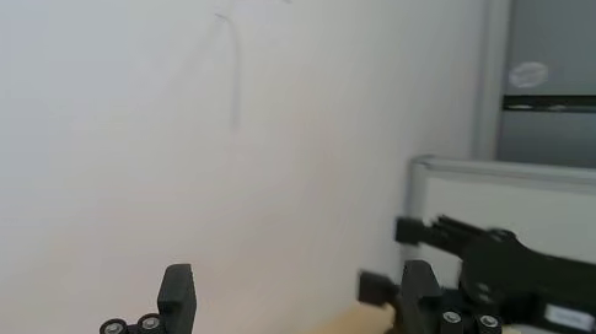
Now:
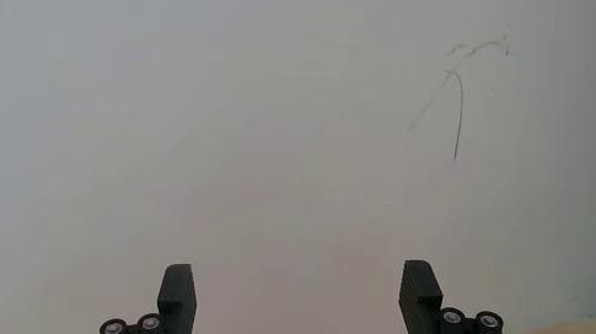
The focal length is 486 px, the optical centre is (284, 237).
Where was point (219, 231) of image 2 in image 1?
out of view
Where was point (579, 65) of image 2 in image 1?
[358, 25]
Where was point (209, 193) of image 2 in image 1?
out of view
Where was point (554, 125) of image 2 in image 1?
[338, 90]
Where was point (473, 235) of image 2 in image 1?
[263, 214]
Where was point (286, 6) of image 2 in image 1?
out of view
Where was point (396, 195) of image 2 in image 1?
[166, 173]
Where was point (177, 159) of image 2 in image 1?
out of view
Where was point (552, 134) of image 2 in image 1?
[336, 99]
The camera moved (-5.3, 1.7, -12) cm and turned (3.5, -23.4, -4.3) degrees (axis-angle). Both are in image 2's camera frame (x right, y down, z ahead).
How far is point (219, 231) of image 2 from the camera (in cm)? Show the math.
In image 1: out of view, so can't triangulate
Estimated depth ~ 49.1 cm
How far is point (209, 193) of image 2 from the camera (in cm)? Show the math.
In image 1: out of view, so can't triangulate
Estimated depth ~ 47.5 cm
